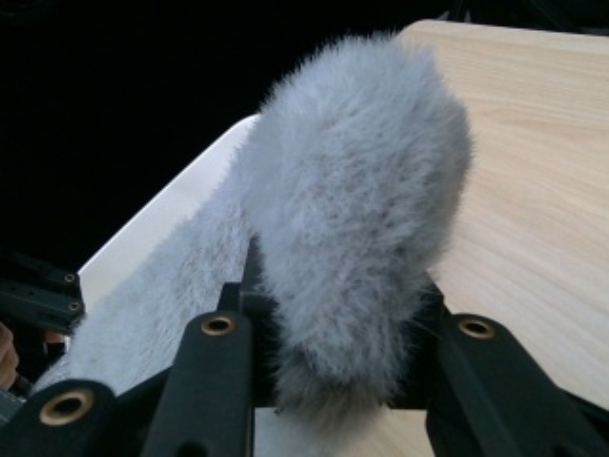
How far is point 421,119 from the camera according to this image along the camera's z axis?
7.7 centimetres

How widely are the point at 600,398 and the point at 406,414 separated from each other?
4.33 inches

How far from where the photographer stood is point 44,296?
21.6 centimetres

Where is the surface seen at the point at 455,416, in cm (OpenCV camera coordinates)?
(2.3, 2.8, 6.4)

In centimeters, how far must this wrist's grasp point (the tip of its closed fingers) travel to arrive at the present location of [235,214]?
3.9

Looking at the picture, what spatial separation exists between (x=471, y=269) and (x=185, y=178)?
0.28m

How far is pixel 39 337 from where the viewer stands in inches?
9.99

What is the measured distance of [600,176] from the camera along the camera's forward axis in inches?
12.44

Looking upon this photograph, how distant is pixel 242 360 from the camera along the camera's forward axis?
0.209ft

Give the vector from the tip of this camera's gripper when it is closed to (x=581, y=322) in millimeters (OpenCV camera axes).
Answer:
(170, 52, 153)

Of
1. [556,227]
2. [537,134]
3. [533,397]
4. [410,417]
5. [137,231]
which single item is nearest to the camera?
[533,397]

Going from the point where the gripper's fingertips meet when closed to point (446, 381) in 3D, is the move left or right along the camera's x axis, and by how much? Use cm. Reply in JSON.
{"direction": "right", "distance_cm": 2.0}

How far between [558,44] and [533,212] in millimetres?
201

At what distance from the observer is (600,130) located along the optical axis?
13.31 inches

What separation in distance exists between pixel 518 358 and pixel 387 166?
0.04 meters

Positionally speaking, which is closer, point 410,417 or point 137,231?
point 410,417

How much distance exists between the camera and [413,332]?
76mm

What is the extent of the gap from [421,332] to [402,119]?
0.04 m

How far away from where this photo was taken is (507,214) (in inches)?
13.12

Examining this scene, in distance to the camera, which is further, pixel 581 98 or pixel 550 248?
pixel 581 98

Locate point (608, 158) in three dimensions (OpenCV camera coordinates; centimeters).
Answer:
(22.7, -5.2, 32.1)

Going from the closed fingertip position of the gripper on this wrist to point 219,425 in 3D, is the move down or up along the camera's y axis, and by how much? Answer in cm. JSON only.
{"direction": "down", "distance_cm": 1.8}

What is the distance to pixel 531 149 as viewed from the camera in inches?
14.06

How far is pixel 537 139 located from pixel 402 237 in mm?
347

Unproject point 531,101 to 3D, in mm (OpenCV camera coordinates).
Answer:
(207, -116, 388)

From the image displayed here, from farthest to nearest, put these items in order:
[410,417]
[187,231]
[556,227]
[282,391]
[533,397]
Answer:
[556,227]
[410,417]
[187,231]
[282,391]
[533,397]

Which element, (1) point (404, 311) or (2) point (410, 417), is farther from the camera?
(2) point (410, 417)
